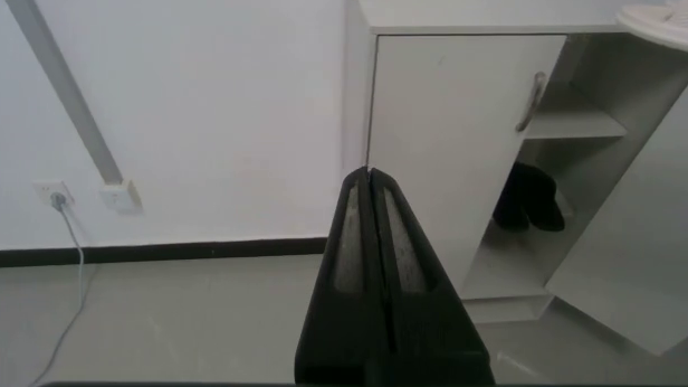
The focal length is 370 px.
Q: For the log: distance between the shelf at pixel <575, 124> and the cabinet at pixel <464, 135>?
A: Approx. 28.9 centimeters.
Q: Estimate the camera's range to the surface at <527, 351>.
A: Approx. 95.0 centimeters.
Q: From the camera's point of view, how much farther is the surface at <163, 113> than the surface at <648, 166>?
A: Approx. 16.6 centimeters.
Q: Is the cabinet at pixel <464, 135> nearer to the point the photo was taken from than the surface at <260, 83>? (yes/no)
A: Yes.
Q: Guess how far the shelf at pixel <575, 124> is from the lens.
A: Approx. 69.2 centimeters.
Q: Need to know if the surface at <392, 167> is further from the camera than the surface at <642, 355>. (yes/no)
A: No.
Q: Need depth of the surface at <182, 376> from the camera.
A: Approx. 85.9 centimeters.
Q: Give me the direct distance from the surface at <527, 351> to the surface at <163, 113>.
A: Approx. 106.7 centimeters.
